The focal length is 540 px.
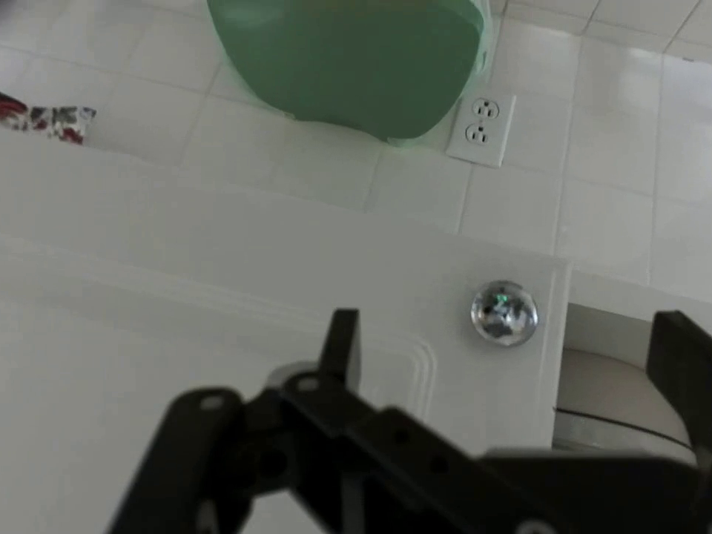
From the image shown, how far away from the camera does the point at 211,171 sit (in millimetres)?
658

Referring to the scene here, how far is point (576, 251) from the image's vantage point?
61.4 cm

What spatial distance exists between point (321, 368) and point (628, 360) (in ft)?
0.987

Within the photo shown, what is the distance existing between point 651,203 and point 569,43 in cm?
25.6

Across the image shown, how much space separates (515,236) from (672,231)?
0.192m

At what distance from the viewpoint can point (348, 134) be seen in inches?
26.51

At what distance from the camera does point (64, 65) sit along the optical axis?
0.714 meters

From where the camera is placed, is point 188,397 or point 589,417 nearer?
point 188,397

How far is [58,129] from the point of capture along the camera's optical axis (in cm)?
61.2

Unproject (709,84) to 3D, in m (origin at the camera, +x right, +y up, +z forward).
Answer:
(0.481, 0.248, 0.701)

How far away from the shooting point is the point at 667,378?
0.469 feet

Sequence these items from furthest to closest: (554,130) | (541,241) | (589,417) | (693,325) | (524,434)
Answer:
(554,130) > (541,241) > (589,417) > (524,434) > (693,325)

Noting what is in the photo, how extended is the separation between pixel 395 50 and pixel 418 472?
1.708ft

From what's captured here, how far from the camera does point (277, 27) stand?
0.555m

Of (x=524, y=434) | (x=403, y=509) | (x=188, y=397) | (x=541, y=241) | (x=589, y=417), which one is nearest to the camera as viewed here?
(x=403, y=509)

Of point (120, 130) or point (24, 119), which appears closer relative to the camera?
point (24, 119)

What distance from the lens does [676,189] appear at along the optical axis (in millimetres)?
643

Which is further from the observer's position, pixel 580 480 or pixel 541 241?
pixel 541 241

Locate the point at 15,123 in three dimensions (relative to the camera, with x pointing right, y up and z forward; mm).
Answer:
(-368, 156, 630)

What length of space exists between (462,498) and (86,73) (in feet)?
2.539

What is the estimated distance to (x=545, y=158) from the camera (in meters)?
0.660

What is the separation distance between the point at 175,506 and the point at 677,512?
0.250 ft

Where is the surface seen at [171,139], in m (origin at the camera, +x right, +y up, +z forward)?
(-0.218, 0.153, 0.673)
